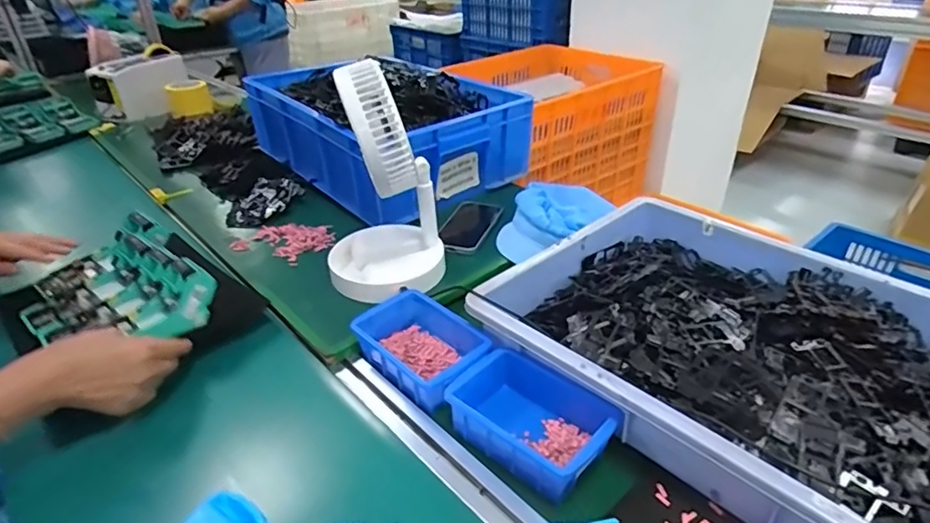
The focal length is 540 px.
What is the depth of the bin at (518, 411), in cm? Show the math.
Edges: (464, 370), (593, 461)
Real span ≈ 15.5 cm
Span in the image = √((593 − 464)² + (461 − 370)²) = 158 px
Distance from the camera = focal length × real span ÷ span in the image = 540 × 15.5 ÷ 158 = 53.0 cm
